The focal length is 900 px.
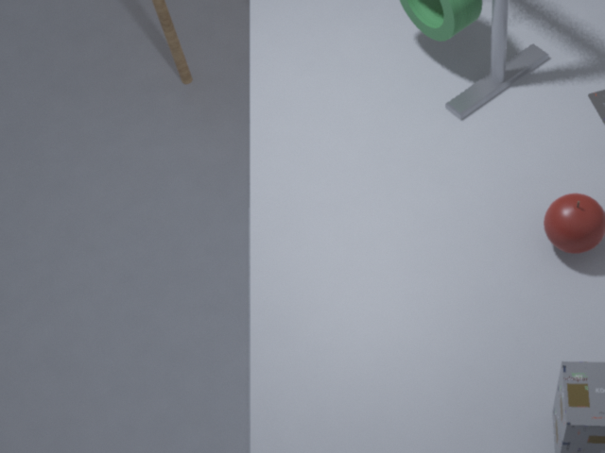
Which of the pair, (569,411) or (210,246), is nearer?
(569,411)

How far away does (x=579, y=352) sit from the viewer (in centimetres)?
99.1

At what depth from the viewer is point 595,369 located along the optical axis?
849 mm

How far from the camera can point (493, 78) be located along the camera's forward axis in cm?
121.2

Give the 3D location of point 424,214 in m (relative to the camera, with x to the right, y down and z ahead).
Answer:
(0.152, -0.015, 1.126)

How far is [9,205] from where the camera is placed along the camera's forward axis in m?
2.105

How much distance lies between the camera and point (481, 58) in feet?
4.138

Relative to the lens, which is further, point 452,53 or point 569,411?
point 452,53

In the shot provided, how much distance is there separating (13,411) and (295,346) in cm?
96.3

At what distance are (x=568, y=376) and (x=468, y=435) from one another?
15.3cm

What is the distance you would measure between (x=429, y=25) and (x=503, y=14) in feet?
0.367

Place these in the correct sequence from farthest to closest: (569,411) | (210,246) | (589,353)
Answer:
1. (210,246)
2. (589,353)
3. (569,411)

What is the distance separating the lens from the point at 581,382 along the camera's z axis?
0.844 metres

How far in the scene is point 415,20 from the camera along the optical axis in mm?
1214

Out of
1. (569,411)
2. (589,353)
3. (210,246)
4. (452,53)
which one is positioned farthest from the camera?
(210,246)

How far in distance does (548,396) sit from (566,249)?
175 mm

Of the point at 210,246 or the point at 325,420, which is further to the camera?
the point at 210,246

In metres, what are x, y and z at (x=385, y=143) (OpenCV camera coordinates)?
(0.110, -0.110, 1.200)

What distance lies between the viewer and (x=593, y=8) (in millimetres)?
1285

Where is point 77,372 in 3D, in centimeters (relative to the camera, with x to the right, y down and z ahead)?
(-45.3, 29.5, 182.3)

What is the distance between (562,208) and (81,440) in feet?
3.605

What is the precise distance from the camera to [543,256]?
3.500 feet

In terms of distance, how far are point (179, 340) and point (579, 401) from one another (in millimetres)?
1120
